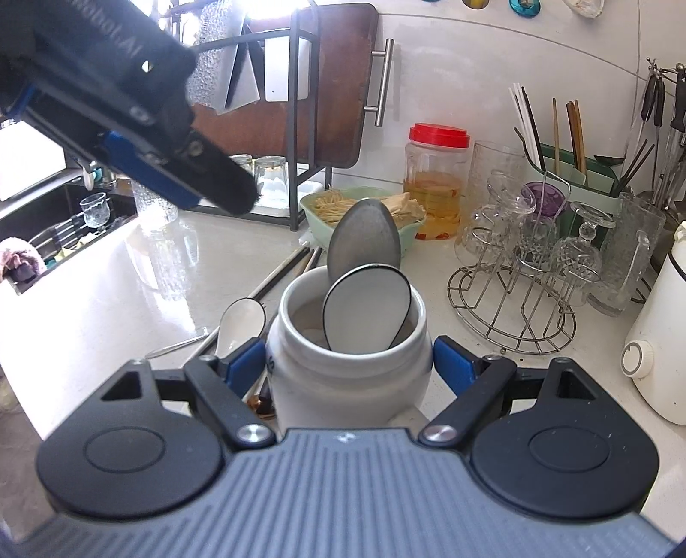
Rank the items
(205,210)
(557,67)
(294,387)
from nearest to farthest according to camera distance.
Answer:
(294,387) < (557,67) < (205,210)

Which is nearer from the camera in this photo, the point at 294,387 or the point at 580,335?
the point at 294,387

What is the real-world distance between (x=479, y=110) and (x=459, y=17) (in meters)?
0.164

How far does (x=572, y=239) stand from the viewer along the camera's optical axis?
0.985 ft

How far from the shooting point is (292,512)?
0.035 m

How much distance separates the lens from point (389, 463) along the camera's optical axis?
0.153 ft

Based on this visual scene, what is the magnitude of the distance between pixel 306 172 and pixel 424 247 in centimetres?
21.4

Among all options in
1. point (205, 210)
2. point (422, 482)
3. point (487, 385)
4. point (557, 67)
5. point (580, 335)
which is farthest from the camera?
point (205, 210)

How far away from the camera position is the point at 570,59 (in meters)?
0.334

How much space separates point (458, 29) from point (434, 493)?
1.840ft

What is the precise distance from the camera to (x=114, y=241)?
0.429 metres

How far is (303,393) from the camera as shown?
0.353ft

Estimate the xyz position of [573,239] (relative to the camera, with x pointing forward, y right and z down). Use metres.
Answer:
(0.299, 0.262, -0.028)

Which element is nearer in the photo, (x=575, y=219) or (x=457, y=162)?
(x=575, y=219)

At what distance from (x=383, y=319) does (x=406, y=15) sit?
1.688ft

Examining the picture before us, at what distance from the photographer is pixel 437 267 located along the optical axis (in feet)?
1.337

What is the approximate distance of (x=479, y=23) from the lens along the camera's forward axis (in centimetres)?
36.5

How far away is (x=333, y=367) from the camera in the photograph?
102 mm

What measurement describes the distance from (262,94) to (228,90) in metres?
0.055

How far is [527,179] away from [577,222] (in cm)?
10.6

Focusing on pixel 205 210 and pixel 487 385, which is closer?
pixel 487 385

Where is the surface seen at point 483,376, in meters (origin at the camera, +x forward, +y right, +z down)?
(0.078, 0.038, 0.031)

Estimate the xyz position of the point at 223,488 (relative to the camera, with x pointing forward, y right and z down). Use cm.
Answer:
(3.8, -2.0, 3.6)
